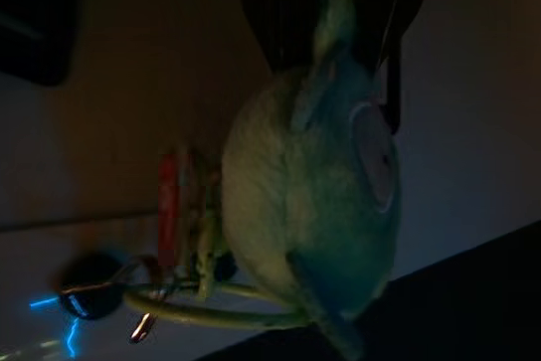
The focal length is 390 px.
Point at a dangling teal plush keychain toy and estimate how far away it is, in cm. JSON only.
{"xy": [310, 185], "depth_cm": 6.4}
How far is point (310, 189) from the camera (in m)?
0.064
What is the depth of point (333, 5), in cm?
6.8
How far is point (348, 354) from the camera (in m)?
0.069
